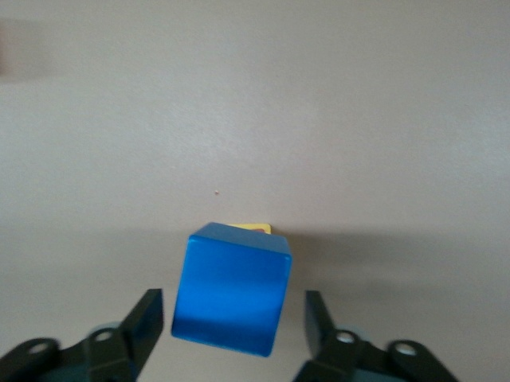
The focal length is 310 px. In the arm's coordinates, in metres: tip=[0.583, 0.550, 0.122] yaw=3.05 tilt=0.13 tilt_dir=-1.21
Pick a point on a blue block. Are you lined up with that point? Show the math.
Blue block: pixel (232, 298)
Spot straight below the gripper: (236, 304)
Offset right in the image ≈ -0.001 m
Offset up in the image ≈ 0.008 m
Image right, in the arm's axes = (cos(yaw), sin(yaw)) = (cos(3.05), sin(3.05)) = (-0.996, 0.091)
Image up, in the arm's axes = (-sin(yaw), cos(yaw)) = (-0.091, -0.996)
Move = offset right * image right + offset up * image up = -0.001 * (-0.996, 0.091) + 0.008 * (-0.091, -0.996) = (0.000, -0.008) m
Goal = tip + move = (0.583, 0.550) + (0.000, -0.008) = (0.583, 0.542) m
Distance to move = sqrt(0.000^2 + (-0.008)^2) = 0.008 m
Lined up (within 0.02 m)? 0.008 < 0.02, so yes
